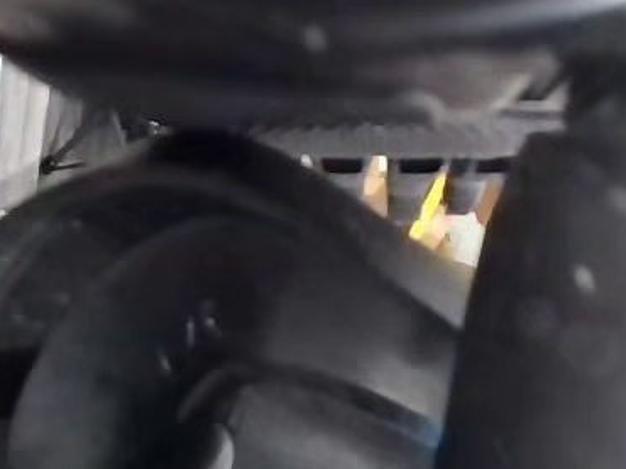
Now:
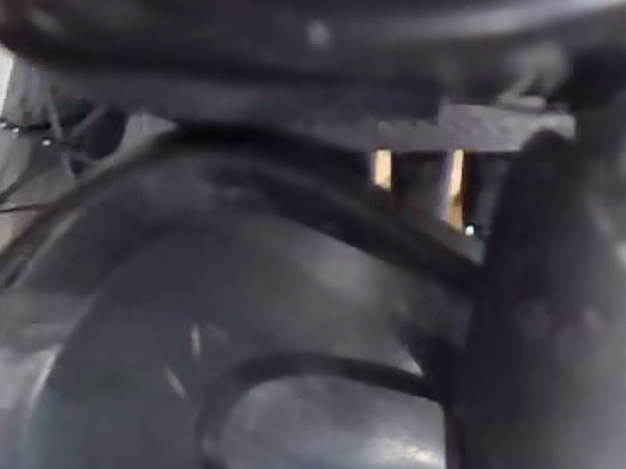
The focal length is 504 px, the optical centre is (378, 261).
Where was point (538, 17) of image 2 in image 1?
on the gripper
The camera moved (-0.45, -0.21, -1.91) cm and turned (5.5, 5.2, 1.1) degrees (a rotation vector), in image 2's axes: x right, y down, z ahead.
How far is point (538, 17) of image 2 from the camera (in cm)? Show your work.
Same point in image 1: it moves with the camera, so can't triangulate
Estimated depth ≈ 4.4 cm
